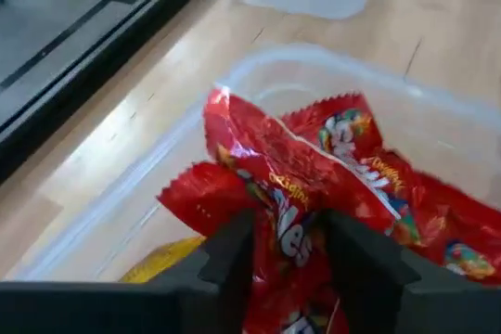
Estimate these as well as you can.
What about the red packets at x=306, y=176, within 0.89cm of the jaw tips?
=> No
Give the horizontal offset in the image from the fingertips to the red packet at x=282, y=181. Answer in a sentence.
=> The horizontal offset in the image from the tool tip to the red packet at x=282, y=181 is 0.4cm to the left.
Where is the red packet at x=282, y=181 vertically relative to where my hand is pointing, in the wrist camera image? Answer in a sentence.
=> The tool-frame vertical offset from the gripper line to the red packet at x=282, y=181 comes out to 1.9cm up.
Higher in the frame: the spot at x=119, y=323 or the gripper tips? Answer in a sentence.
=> The gripper tips are higher in the frame.
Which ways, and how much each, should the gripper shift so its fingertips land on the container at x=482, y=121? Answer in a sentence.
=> For the jaws to reach the container at x=482, y=121, they need to travel 12.3cm to the right, 2.2cm up and 8.3cm forward.
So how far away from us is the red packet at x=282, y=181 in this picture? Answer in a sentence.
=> The red packet at x=282, y=181 lies at roughly 9.5cm from the camera.
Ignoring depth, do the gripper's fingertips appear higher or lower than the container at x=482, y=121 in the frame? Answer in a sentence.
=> In the frame, the gripper's fingertips appear lower than the container at x=482, y=121.
